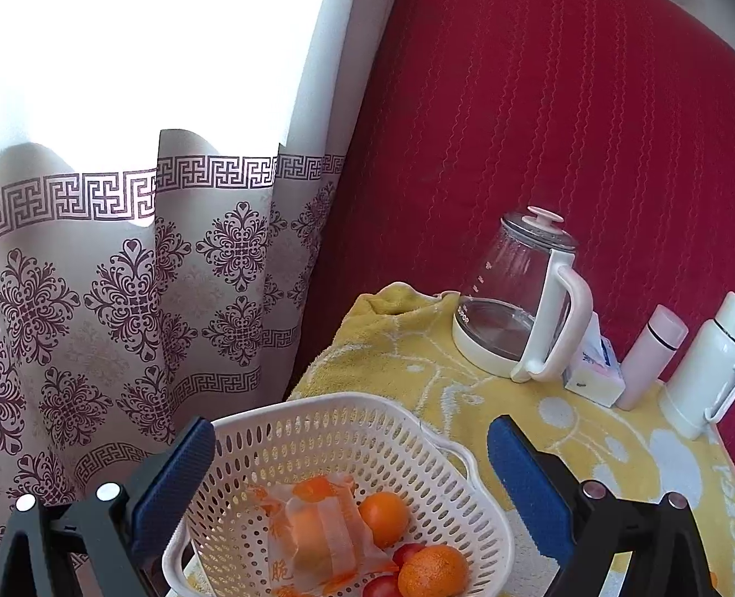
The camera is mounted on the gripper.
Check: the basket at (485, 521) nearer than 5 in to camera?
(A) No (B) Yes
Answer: A
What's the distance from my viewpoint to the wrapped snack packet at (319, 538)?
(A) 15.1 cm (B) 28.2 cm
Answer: A
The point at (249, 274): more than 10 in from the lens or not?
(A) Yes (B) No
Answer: A
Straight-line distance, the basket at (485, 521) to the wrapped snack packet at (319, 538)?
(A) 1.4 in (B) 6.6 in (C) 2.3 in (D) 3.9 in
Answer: D
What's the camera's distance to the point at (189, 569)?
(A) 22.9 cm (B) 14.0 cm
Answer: B
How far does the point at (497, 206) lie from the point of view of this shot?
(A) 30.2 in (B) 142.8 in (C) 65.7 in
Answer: A
